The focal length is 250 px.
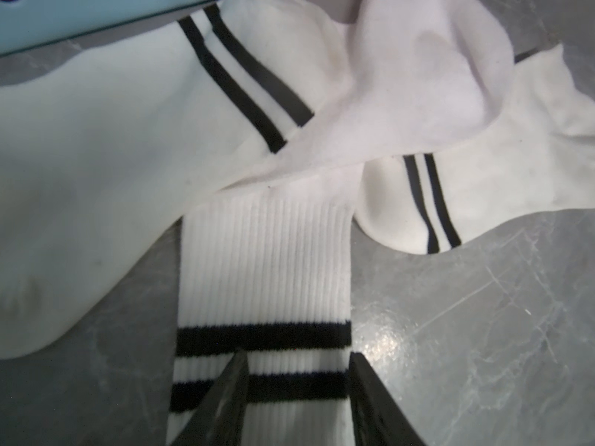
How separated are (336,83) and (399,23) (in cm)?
5.2

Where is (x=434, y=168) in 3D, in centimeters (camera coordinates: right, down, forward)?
(6.9, -2.5, 12.3)

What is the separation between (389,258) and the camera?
11.7 cm

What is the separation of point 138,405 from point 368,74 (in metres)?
0.161

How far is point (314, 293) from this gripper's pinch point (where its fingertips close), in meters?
0.026

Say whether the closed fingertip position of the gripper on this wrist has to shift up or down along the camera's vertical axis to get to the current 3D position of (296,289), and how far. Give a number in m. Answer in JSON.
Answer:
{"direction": "up", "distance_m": 0.024}

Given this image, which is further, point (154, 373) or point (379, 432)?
point (154, 373)

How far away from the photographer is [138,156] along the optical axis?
10.2cm

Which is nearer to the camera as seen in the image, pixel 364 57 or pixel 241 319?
pixel 241 319

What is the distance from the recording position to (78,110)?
0.100 meters

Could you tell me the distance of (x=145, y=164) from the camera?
102 millimetres

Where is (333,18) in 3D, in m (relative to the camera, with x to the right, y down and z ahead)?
(0.018, -0.096, 0.125)

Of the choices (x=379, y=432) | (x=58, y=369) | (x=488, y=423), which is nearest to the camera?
(x=379, y=432)

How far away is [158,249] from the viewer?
0.100 m

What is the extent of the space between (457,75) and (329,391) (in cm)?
15.7

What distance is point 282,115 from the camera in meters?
0.107

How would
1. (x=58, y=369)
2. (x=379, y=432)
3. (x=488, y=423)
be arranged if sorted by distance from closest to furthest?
(x=379, y=432)
(x=58, y=369)
(x=488, y=423)

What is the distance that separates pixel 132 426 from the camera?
91mm

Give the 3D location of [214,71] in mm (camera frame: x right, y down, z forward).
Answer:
(-36, -61, 109)

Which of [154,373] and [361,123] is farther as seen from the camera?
[361,123]

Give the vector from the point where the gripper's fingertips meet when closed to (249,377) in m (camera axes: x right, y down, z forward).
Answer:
(-0.021, 0.005, 0.001)

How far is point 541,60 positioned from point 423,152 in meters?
0.101

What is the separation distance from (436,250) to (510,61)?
113 millimetres

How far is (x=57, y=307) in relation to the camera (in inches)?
3.59

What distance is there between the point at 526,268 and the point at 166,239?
178mm

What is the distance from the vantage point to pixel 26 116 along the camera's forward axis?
9.6 centimetres

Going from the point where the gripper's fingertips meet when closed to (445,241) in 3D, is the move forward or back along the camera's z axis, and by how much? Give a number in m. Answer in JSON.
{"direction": "forward", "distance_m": 0.027}
